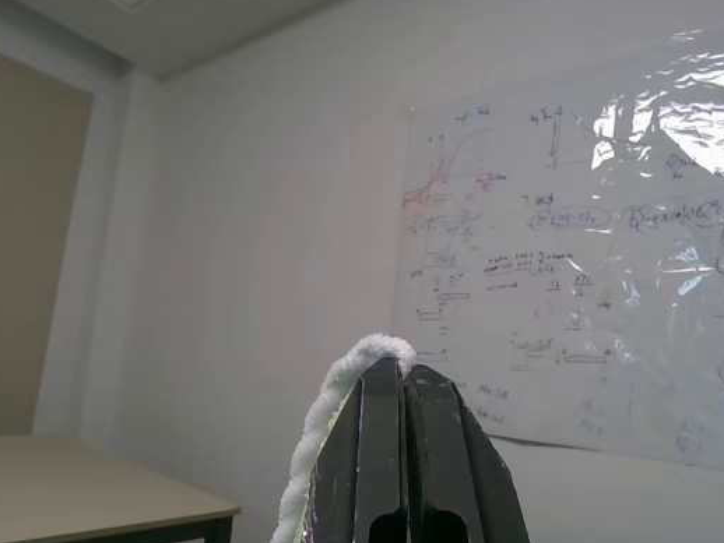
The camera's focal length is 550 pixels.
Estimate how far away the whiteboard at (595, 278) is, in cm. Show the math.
Physical span ≈ 75.4 cm
Opposite edges: (595, 66), (595, 448)
Apparent span = 448 − 66 = 382 px
Depth = focal length × physical span ÷ apparent span = 550 × 75.4 ÷ 382 = 108.6 cm
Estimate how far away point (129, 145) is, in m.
2.146
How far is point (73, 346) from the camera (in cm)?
213.0
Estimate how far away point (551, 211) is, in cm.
111.2
